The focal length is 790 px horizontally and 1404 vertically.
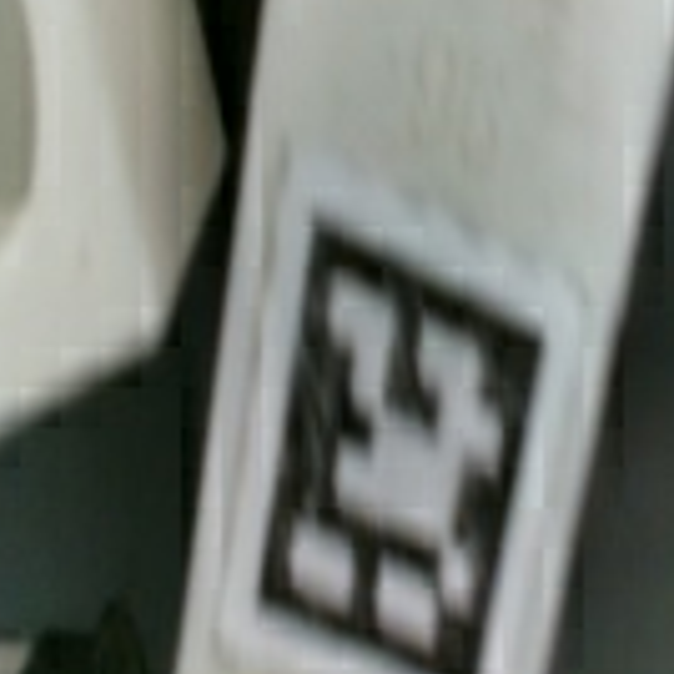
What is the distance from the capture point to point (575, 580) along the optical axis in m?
0.102

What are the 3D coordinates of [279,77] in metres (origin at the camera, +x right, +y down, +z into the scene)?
(-0.004, -0.011, 0.062)

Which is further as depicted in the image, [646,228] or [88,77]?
[646,228]

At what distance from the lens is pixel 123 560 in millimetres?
103

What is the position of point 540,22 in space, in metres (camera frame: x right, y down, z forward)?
(0.016, -0.014, 0.060)

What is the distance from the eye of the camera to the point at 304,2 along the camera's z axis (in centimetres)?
6.1

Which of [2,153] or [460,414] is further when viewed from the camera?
[2,153]

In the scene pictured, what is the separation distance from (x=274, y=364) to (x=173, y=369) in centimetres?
3.4

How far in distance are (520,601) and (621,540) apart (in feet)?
0.123

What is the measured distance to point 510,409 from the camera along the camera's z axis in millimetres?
66

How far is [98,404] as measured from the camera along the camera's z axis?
99 mm

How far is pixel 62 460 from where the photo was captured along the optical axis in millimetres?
101

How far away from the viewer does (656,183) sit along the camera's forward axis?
0.091 meters

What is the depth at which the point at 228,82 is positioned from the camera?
9.1 centimetres

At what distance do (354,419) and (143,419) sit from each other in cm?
4.1

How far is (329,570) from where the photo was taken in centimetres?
7.0

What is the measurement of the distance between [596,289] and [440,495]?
16 mm

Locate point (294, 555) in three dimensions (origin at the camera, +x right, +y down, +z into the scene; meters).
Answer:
(-0.004, 0.011, 0.070)

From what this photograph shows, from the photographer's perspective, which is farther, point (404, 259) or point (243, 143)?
point (243, 143)

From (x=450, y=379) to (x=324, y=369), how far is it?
0.010 metres

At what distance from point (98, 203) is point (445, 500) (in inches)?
1.22
